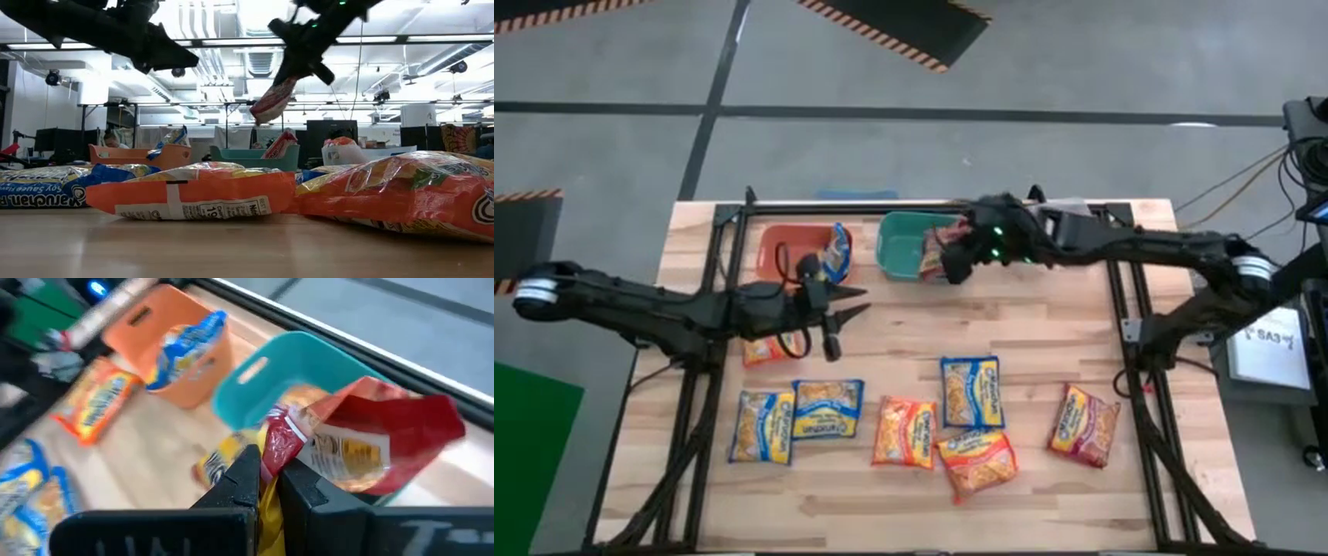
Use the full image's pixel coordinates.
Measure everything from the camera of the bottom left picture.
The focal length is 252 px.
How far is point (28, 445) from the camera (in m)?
0.427
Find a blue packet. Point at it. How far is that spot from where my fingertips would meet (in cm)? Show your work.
Where the fingertips would meet: at (270, 457), depth ≈ 10.9 cm
Blue packet: at (189, 343), depth ≈ 31.3 cm
Forward = object depth - fingertip depth = 31.3 - 10.9 = 20.4 cm
Right of the fingertips ≈ -8.1 cm
Down from the fingertips ≈ -10.7 cm
Distance = √(forward² + right² + down²) = √(20.4² + (-8.1)² + (-10.7)²) = 24.4 cm
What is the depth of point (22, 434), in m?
0.476
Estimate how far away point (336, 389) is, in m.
0.316
